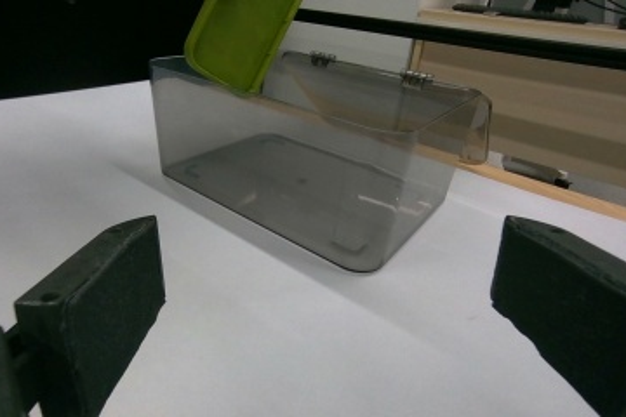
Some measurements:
From what you can see, is the box at pixel (315,153) narrow enough to fit between fingers opened to 10 centimeters? No
The box at pixel (315,153) won't move. To reach it, does the green case at pixel (239,30) go up or down in the image? Down
